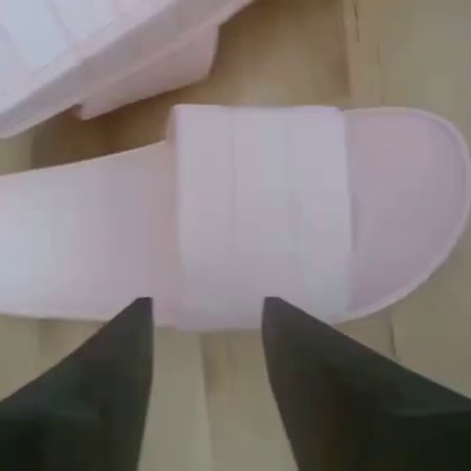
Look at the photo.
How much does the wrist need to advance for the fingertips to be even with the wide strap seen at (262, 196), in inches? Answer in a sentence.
The gripper's remaining advance to be level with the wide strap seen at (262, 196) is 2.7 inches.
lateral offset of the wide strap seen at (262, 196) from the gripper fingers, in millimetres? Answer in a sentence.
Relative to the jaws, the side-to-side position of the wide strap seen at (262, 196) is 23 millimetres to the right.
